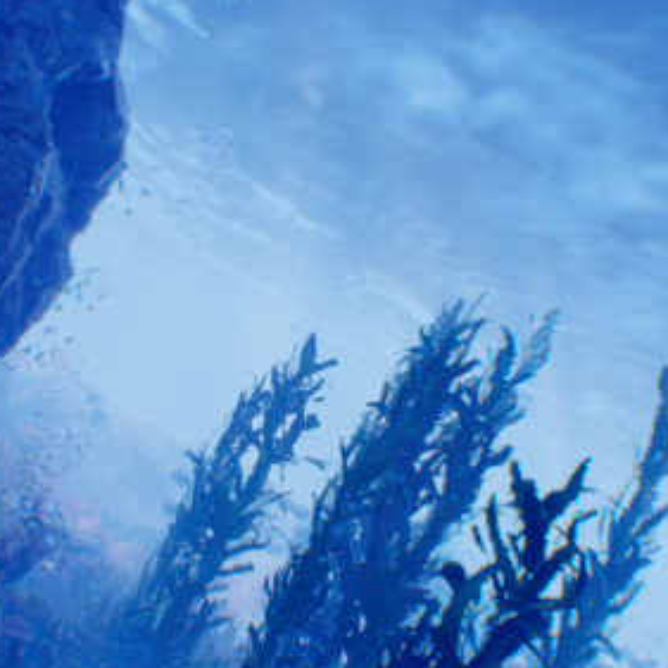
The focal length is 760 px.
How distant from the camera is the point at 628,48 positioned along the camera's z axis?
40.2 feet

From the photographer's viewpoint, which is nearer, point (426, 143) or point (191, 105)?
point (426, 143)

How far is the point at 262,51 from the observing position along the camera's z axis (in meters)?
18.1

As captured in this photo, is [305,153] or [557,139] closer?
[557,139]

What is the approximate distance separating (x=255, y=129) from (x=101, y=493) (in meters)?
13.2

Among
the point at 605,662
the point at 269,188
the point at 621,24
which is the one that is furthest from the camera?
the point at 269,188

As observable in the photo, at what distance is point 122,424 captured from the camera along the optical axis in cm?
2891

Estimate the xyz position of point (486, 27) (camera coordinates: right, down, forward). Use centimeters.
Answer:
(254, -518, 1341)

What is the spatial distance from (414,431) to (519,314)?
19913 millimetres

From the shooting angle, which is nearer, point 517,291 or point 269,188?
point 517,291

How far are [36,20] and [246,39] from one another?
11.0 meters

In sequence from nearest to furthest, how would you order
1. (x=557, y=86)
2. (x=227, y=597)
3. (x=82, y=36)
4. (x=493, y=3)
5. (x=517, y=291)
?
(x=82, y=36), (x=493, y=3), (x=557, y=86), (x=227, y=597), (x=517, y=291)

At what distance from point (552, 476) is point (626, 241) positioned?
5046 centimetres

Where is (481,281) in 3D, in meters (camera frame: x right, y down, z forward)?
(4.89, -1.70, 26.15)

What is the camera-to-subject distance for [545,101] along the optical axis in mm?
14597

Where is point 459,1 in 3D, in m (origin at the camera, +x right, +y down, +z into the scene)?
(2.04, -5.50, 13.09)

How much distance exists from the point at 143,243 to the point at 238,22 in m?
39.8

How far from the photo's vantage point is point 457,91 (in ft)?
51.6

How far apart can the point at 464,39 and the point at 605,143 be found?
340cm

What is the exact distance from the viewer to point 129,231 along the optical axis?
53.4 metres

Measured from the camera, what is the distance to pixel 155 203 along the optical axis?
40.0 meters

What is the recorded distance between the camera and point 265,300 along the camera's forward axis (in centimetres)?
5257

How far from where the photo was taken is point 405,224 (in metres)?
24.5
